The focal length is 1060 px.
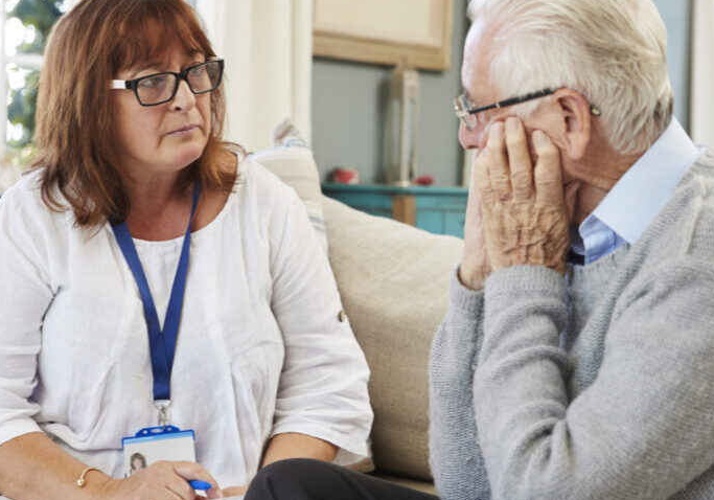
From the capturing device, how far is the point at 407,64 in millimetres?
4439

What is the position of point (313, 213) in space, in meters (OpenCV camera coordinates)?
(-0.09, -0.07, 2.16)

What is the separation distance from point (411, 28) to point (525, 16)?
3322 mm

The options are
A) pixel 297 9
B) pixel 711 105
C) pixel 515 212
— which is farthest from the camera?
pixel 711 105

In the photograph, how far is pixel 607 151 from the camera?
1229mm

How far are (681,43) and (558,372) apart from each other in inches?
197

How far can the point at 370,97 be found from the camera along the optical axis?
4.40 m

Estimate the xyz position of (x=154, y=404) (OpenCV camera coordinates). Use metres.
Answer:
(-0.30, 0.23, 1.56)

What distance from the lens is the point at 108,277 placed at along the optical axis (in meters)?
1.57

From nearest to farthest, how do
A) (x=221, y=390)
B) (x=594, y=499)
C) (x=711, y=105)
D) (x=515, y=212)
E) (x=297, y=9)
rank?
(x=594, y=499) < (x=515, y=212) < (x=221, y=390) < (x=297, y=9) < (x=711, y=105)

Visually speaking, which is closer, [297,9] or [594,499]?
[594,499]

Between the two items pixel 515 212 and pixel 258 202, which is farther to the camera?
pixel 258 202

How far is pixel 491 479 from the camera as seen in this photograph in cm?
111

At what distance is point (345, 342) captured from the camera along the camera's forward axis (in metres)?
1.72

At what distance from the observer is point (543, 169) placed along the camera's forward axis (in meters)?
1.23

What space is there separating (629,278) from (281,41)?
2739 millimetres

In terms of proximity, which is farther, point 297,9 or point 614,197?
point 297,9

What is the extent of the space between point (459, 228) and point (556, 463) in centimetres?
305

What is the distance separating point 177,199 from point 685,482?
3.11 ft

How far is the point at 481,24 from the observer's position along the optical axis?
1261 mm

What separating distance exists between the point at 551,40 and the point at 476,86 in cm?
12

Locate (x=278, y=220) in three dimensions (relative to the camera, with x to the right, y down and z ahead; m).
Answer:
(-0.13, -0.05, 1.71)

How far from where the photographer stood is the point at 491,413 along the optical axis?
3.69 feet
